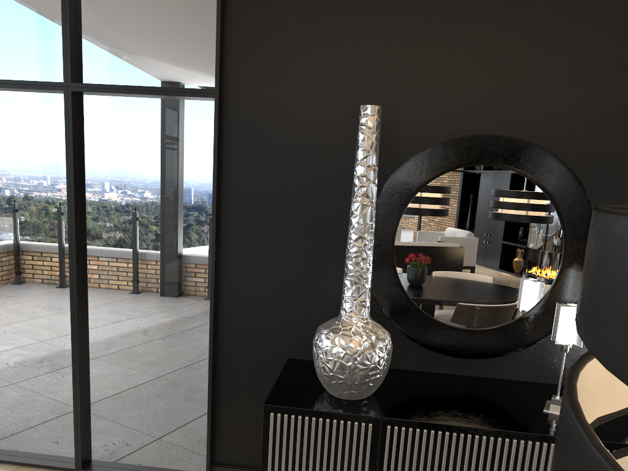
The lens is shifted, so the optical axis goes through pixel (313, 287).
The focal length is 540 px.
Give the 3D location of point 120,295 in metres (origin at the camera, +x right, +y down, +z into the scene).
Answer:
(-1.01, 0.04, 2.82)

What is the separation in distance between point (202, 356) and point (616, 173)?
7.09 feet

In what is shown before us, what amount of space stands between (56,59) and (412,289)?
6.73ft

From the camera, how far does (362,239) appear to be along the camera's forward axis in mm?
2202

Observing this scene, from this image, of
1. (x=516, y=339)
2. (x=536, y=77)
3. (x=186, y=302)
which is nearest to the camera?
(x=536, y=77)

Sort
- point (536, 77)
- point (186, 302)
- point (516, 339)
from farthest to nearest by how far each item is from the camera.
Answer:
point (186, 302) → point (516, 339) → point (536, 77)

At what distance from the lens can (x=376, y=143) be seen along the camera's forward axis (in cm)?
214

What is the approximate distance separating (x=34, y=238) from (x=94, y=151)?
1.87 feet

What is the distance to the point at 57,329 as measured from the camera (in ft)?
9.49

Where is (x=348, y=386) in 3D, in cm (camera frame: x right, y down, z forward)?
(14, 41, 223)

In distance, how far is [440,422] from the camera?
214cm

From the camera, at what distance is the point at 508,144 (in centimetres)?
243

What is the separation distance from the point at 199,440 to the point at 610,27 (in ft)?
9.11

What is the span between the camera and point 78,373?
287 cm

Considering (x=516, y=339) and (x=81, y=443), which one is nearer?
(x=516, y=339)

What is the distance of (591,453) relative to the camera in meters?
0.23

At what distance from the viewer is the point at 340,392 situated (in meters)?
2.27

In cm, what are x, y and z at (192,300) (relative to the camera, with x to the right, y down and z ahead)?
(-62, 7, 278)

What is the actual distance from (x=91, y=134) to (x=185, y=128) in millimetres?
483

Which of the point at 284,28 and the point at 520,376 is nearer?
the point at 284,28

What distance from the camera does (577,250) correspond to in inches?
97.9

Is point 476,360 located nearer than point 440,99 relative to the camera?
No

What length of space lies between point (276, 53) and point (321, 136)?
43cm
